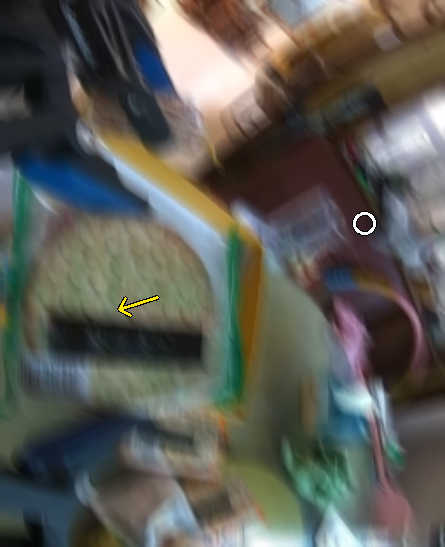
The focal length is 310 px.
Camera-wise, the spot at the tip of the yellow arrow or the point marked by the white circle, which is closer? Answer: Of the spot at the tip of the yellow arrow and the point marked by the white circle, the lower depth value goes to the spot at the tip of the yellow arrow.
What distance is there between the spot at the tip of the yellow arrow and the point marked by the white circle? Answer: Taking depth into account, the spot at the tip of the yellow arrow and the point marked by the white circle are 1250 mm apart.
